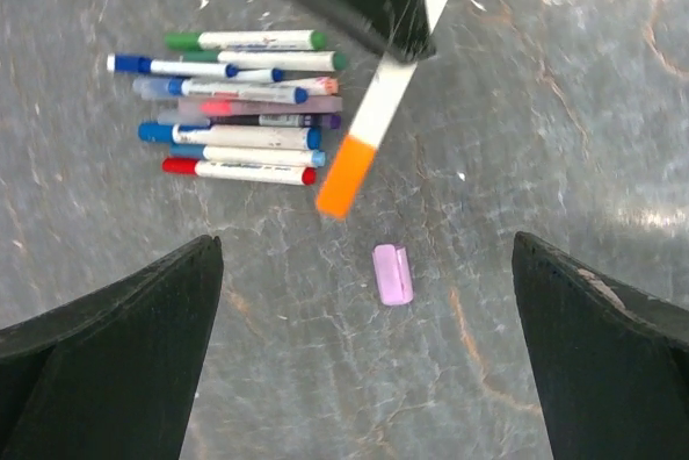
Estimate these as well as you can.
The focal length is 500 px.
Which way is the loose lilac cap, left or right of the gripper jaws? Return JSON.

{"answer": "right"}

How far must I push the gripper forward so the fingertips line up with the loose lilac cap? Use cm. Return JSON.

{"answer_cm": 8.8}

